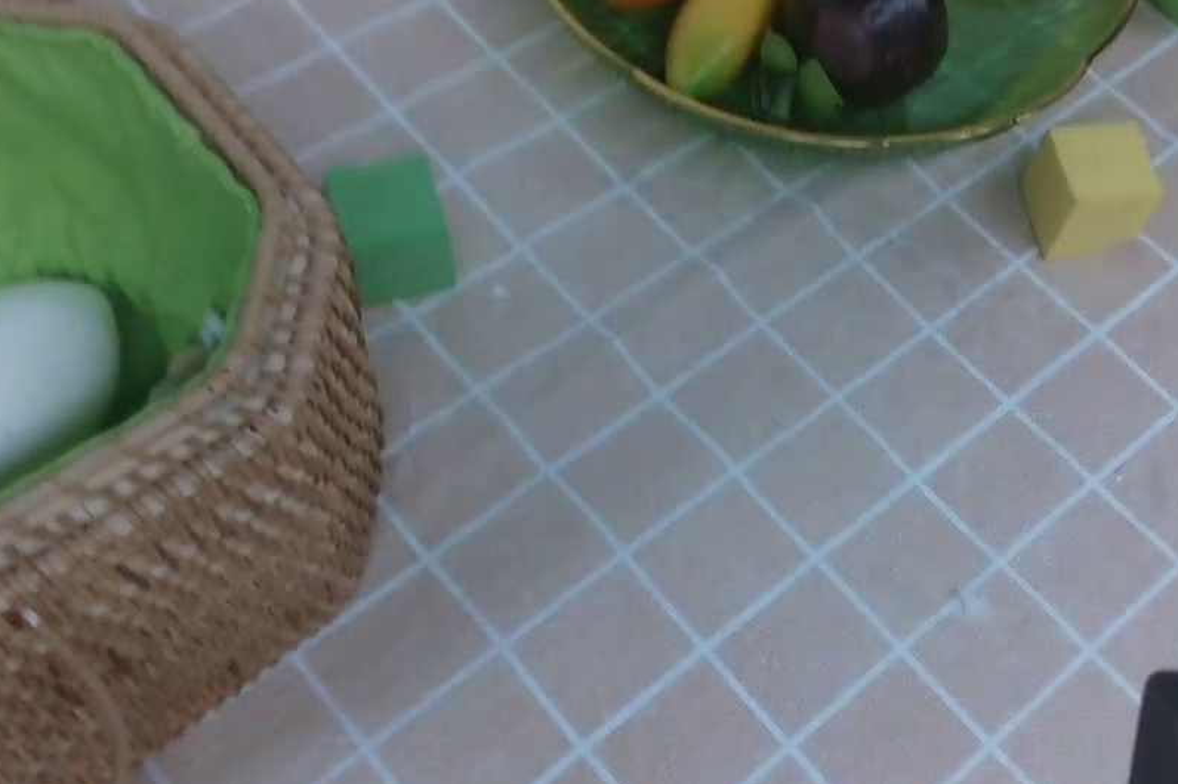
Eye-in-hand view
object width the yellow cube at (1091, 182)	4.7 centimetres
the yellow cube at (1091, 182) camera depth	48.8 centimetres
